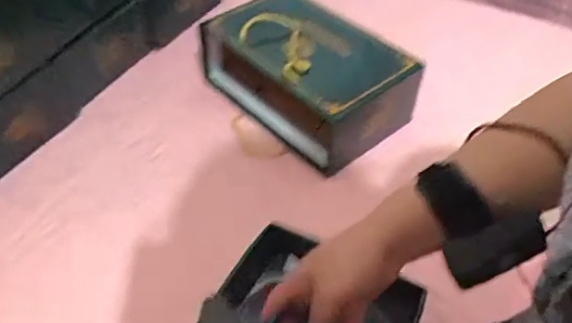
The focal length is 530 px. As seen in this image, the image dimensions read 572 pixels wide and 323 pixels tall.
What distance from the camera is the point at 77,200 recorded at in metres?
0.66

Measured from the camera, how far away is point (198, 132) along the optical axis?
2.436 feet

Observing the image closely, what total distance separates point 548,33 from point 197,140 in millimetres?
666

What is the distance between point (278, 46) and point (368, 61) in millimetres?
133

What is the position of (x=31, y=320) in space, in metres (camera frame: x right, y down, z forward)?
(-0.283, 0.177, 0.579)

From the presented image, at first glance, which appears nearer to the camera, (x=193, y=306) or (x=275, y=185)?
(x=193, y=306)

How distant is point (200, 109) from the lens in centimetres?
77.6

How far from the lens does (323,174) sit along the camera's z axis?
0.69 meters

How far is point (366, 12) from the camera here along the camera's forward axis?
3.798 feet

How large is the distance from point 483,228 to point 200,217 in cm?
36.9

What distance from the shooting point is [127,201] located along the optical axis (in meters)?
0.67

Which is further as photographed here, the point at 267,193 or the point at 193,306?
the point at 267,193

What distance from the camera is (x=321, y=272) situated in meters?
0.41

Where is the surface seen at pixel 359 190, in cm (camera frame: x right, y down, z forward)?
(9.3, 3.7, 68.2)

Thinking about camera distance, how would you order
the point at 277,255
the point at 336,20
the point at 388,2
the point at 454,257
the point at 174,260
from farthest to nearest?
the point at 388,2 → the point at 336,20 → the point at 174,260 → the point at 277,255 → the point at 454,257

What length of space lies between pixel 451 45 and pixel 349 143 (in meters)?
0.37

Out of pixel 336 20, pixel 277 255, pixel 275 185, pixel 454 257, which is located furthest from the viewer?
pixel 336 20

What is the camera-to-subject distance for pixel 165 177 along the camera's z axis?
690 millimetres

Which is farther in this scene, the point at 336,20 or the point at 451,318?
the point at 336,20

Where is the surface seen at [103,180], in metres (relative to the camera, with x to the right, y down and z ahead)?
(-0.239, 0.025, 0.682)

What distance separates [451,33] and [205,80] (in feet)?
1.43

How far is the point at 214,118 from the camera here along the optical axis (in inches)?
30.05

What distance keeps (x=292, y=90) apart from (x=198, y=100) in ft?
0.62
